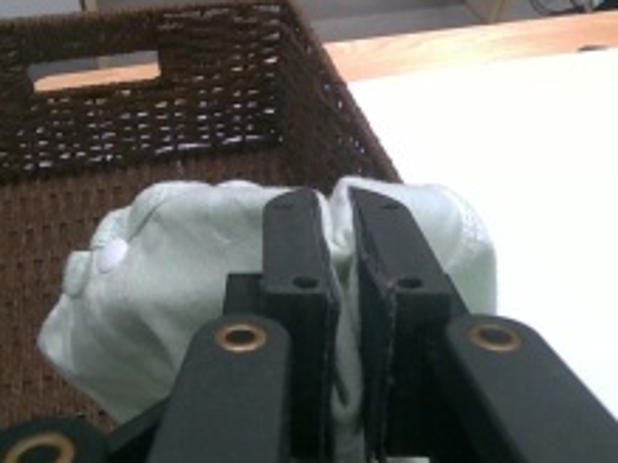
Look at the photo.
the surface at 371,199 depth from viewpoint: 111 millimetres
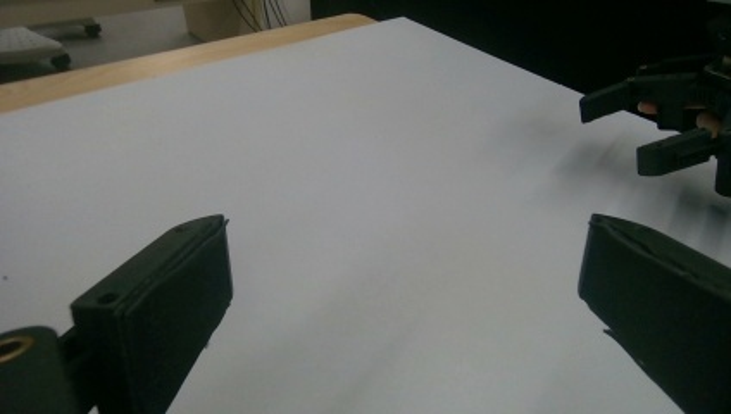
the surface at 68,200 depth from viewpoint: 245 millimetres
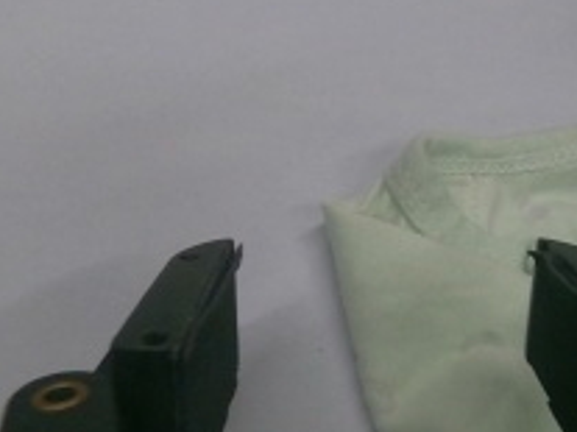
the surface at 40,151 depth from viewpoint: 143 millimetres
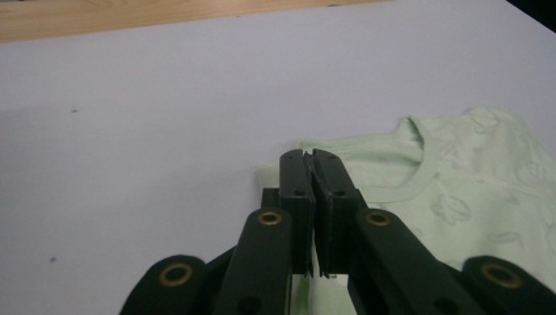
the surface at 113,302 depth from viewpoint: 128 millimetres
